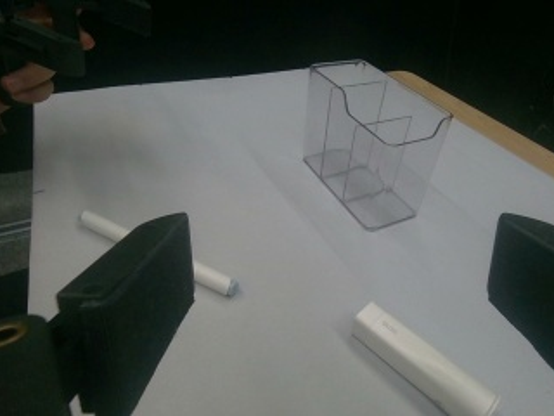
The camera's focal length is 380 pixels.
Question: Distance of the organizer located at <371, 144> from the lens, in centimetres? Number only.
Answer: 28.4

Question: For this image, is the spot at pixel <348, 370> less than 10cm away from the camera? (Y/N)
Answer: N

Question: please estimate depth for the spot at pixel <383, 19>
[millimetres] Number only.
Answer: 1250

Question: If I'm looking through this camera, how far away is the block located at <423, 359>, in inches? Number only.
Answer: 8.3

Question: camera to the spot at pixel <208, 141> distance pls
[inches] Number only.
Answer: 16.7

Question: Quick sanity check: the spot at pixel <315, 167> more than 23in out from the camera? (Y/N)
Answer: N

